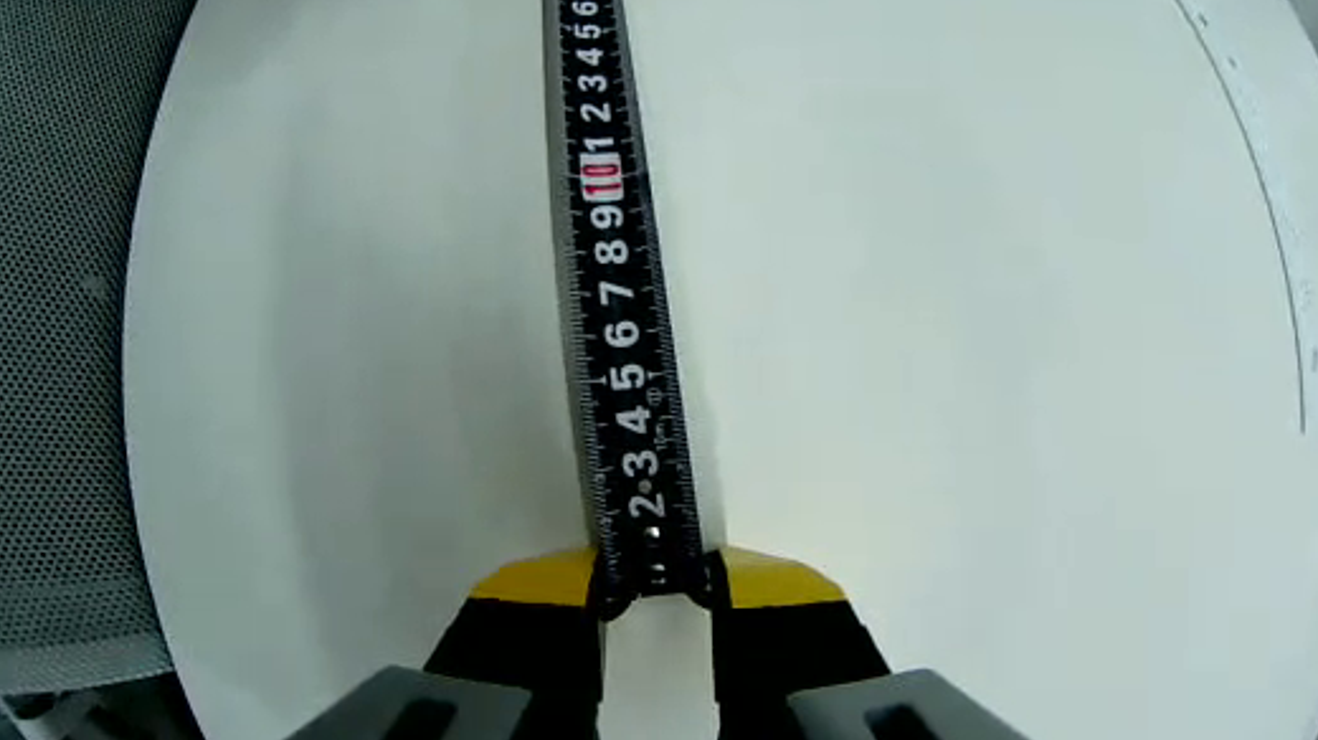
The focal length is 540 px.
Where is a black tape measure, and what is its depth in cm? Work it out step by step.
Position in the image: (617, 323)
Endpoints: (564, 249), (657, 237)
Apparent span = √((657 - 564)² + (249 - 237)²) = 94 px
Real span ≈ 2.2 cm
Distance from the camera = focal length × real span / apparent span = 540 × 2.2 / 94 = 12.6 cm
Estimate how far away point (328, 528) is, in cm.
12.7
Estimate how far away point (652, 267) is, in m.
0.126
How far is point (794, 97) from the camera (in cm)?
14.9
